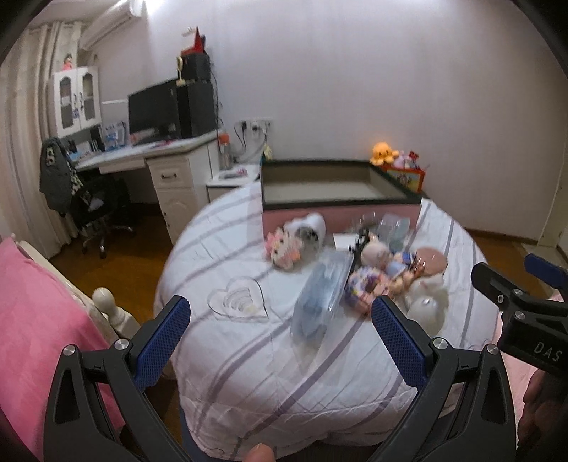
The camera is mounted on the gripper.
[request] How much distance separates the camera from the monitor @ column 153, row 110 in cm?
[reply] 127 centimetres.
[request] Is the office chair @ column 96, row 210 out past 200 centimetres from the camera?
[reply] Nope.
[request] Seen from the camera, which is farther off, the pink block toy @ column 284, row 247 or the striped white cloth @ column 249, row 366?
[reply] The pink block toy.
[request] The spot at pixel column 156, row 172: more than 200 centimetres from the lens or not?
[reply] Nope.
